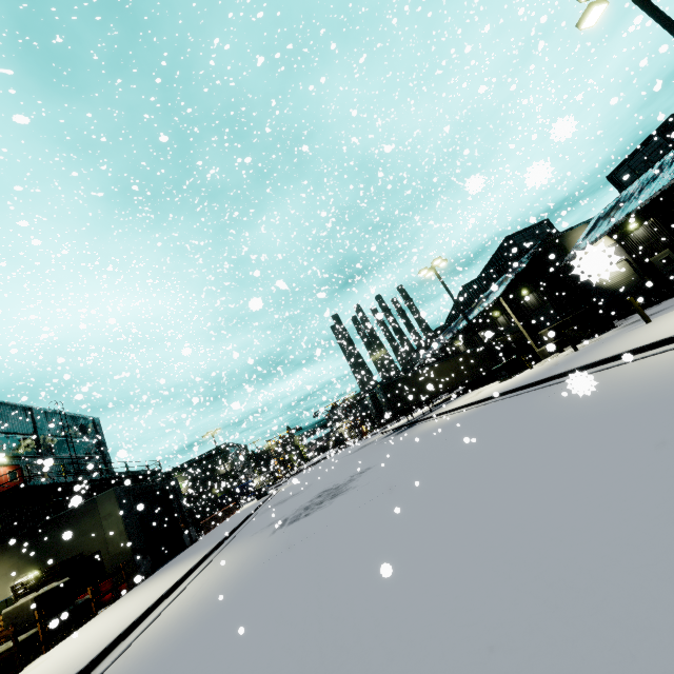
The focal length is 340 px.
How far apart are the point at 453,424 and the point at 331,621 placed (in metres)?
13.6

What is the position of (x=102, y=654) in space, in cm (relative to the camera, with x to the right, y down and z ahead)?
(-513, 695, 738)

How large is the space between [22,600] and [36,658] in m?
1.84

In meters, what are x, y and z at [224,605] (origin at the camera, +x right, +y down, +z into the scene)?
(-2.32, 5.55, 6.97)

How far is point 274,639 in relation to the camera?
171 inches

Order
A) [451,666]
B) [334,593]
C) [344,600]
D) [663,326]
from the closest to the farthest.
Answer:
1. [451,666]
2. [344,600]
3. [334,593]
4. [663,326]

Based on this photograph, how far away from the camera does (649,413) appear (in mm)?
5254

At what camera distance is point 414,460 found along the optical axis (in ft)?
39.9

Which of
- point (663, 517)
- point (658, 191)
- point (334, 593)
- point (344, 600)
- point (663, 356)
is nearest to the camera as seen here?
point (663, 517)

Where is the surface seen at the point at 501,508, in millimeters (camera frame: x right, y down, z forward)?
(2283, 2370, 4668)

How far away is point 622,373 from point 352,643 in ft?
30.4

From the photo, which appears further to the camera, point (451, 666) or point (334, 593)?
point (334, 593)

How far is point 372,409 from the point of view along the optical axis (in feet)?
118

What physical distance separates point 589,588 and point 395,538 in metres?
3.52

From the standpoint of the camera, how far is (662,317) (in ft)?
42.3

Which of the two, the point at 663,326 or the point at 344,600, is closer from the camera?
the point at 344,600

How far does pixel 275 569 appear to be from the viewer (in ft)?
25.1

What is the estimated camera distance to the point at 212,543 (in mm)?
17500

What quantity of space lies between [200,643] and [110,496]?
16.2m

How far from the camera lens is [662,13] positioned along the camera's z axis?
9656mm

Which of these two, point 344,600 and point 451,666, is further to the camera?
point 344,600

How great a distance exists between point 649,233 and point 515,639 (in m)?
33.5

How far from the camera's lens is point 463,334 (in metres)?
43.0
